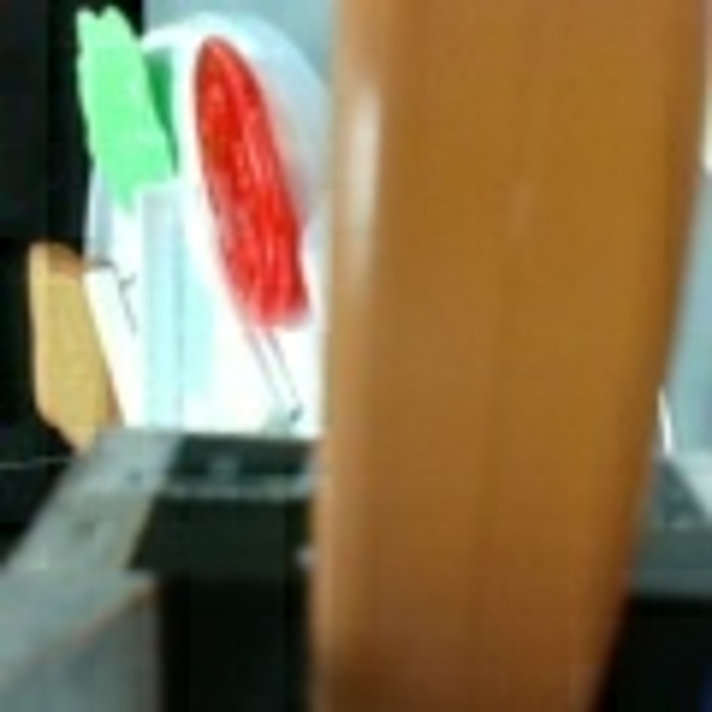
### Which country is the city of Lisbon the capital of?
Lisbon is the capital of Portugal.

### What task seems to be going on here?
Possibly picking up or moving an object

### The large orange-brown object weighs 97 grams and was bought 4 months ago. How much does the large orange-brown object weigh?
97 grams

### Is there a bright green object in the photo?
Yes, there is a bright green object near the top left.

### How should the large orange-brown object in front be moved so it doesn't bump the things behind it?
Hold it firmly and move it slowly, keeping it clear of the things behind it.

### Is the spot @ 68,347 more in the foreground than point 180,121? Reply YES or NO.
NO

